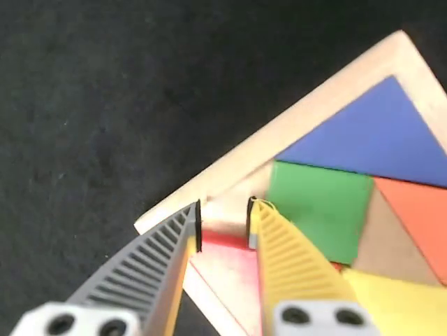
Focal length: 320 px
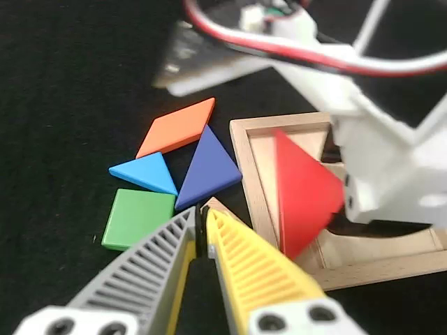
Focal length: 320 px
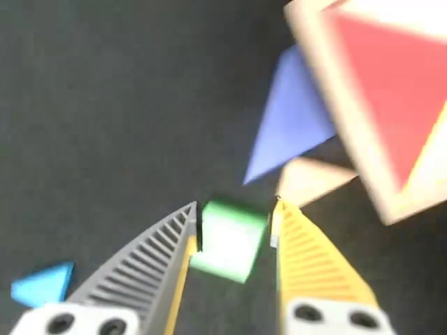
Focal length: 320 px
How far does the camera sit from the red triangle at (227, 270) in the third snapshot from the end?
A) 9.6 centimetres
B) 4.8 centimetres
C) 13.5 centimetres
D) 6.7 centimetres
C
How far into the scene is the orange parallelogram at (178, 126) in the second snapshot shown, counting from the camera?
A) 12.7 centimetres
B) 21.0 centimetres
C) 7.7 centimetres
B
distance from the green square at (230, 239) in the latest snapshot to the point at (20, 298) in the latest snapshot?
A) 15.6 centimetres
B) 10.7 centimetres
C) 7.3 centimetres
A
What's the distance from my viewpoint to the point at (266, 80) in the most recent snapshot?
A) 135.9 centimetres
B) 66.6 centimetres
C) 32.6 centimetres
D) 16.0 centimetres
D
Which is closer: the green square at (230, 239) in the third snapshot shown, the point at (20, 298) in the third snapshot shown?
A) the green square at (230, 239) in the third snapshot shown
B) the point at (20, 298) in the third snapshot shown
A
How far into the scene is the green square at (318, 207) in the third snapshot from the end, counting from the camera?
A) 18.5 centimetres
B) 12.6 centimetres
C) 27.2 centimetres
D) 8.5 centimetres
B
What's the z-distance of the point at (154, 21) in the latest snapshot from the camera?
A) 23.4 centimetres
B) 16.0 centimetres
B
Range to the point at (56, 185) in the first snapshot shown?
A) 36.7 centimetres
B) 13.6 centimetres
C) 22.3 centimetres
B
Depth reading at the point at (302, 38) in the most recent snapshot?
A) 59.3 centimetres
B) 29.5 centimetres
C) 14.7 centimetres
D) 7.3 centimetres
C
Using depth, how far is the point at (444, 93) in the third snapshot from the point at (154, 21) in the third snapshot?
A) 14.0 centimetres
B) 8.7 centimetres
A
